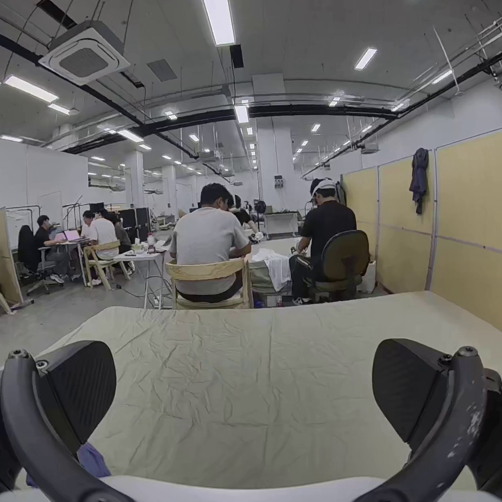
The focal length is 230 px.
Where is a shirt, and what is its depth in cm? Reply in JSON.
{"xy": [332, 218], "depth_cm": 164.3}
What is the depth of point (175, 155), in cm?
775.8
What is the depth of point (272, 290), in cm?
219.1
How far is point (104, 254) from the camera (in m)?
2.996
